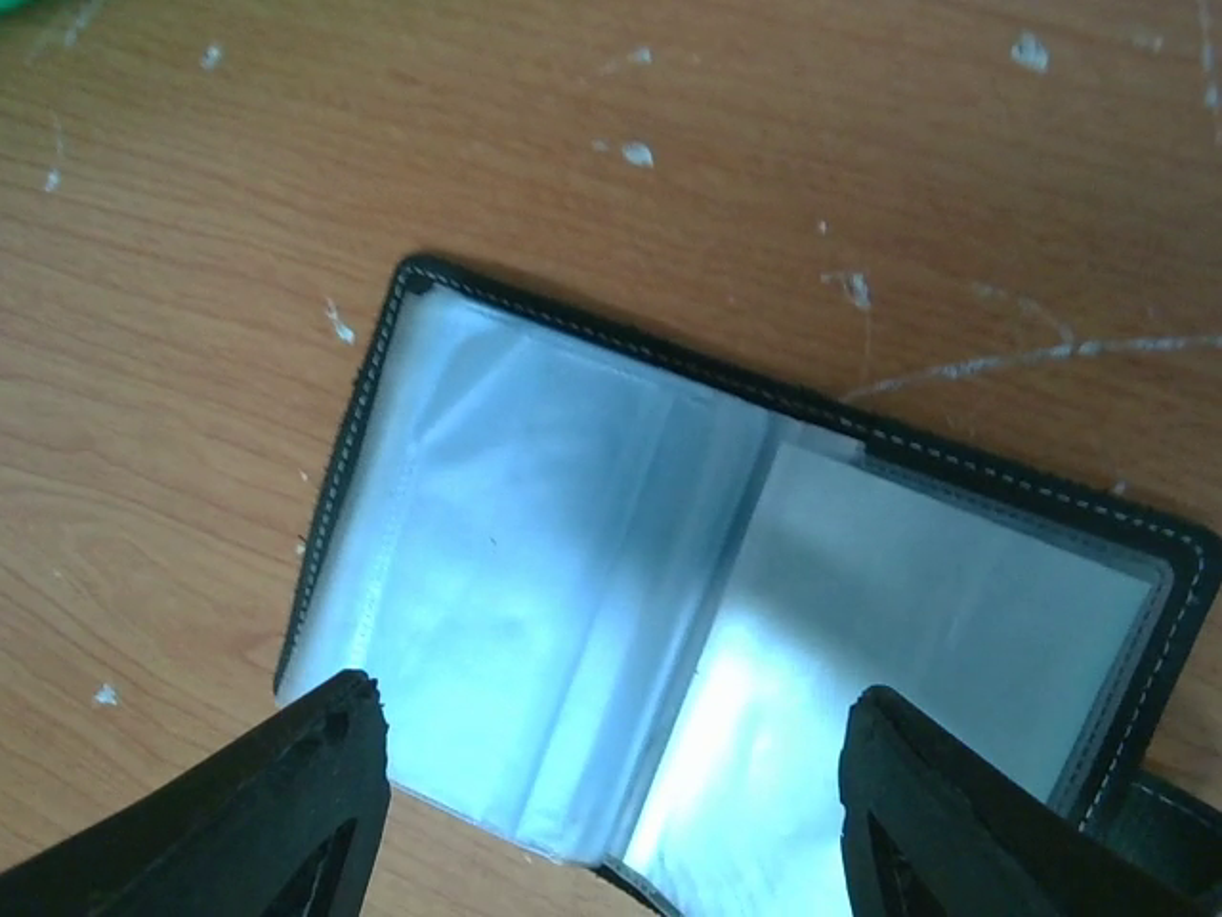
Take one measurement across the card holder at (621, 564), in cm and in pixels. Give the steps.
True size ≈ 15.9 cm
Edges: (320, 502), (1127, 786)
Apparent size = sqrt((1127 - 320)^2 + (786 - 502)^2) = 856 px
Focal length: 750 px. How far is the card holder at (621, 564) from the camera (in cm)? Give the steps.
Distance = focal length * true size / apparent size = 750 * 15.9 / 856 = 13.9 cm
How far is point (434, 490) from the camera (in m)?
0.14
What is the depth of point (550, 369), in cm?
13.5
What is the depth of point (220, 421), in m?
0.17
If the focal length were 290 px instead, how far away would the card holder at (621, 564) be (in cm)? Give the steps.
Distance = focal length * true size / apparent size = 290 * 15.9 / 856 = 5.4 cm
